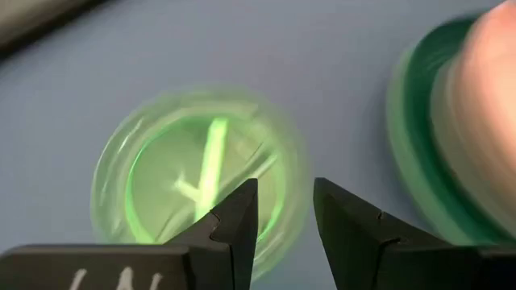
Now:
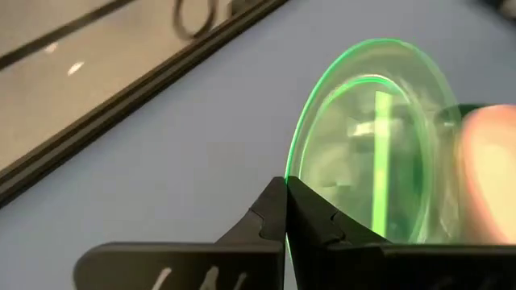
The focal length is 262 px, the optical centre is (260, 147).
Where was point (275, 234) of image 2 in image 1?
on the gripper
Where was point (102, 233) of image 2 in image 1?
[0, 162]
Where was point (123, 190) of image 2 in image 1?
[35, 115]
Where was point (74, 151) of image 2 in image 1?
out of view
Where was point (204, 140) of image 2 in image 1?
[143, 62]
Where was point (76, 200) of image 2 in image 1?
out of view
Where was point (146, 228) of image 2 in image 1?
[56, 158]
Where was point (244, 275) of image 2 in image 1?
on the gripper
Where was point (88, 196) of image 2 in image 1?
out of view
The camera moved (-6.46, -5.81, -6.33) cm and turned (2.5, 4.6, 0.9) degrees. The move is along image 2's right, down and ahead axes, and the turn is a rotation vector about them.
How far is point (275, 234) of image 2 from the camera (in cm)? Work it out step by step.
In image 1: it moves with the camera, so can't triangulate
Estimated depth ~ 6.2 cm
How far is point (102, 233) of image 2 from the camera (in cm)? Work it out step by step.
In image 1: (0, 162)
Lens distortion: small
Without the rotation = (0, 162) rotated by (-2.5, -4.6, -0.9) degrees = (-46, 180)
Disparity in x = -46 - 102 = -148 px
Pixels from centre = -46 - 260 = -306 px
Depth = (focal length * move right - pixels from centre * move ahead) / disparity = (262 * (-6.46) - (-306) * (-6.33)) / (-148) = (-1692.52 - 1936.98) / (-148) = -3629.5 / (-148) = 24.5 cm
